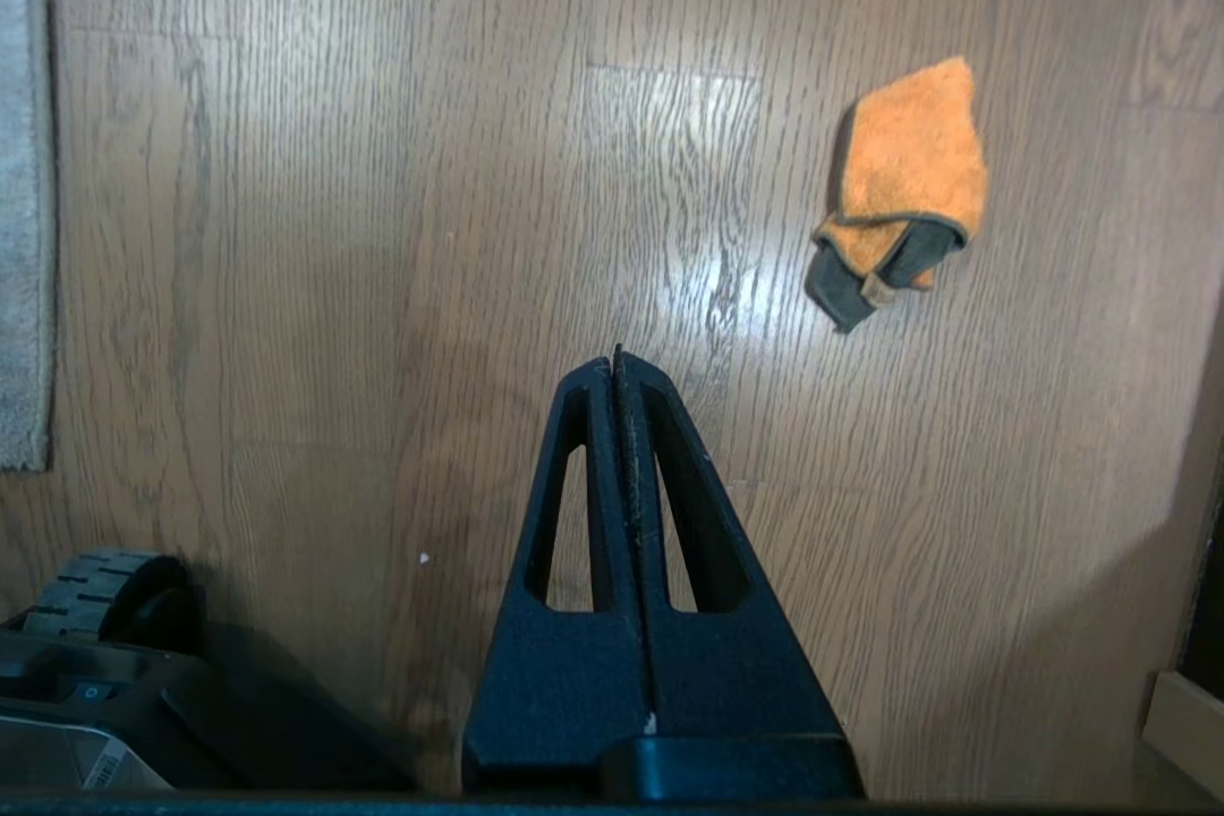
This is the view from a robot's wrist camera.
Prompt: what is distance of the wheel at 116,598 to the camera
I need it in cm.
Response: The depth is 47.7 centimetres.

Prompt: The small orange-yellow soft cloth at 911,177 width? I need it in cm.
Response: The small orange-yellow soft cloth at 911,177: about 9.5 centimetres.

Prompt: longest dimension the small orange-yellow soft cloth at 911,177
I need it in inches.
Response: around 6.8 inches

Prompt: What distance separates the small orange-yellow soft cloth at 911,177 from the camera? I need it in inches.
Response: 18.9 inches.

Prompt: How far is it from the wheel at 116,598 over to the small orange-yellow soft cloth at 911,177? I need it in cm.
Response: Just about 59.7 centimetres.

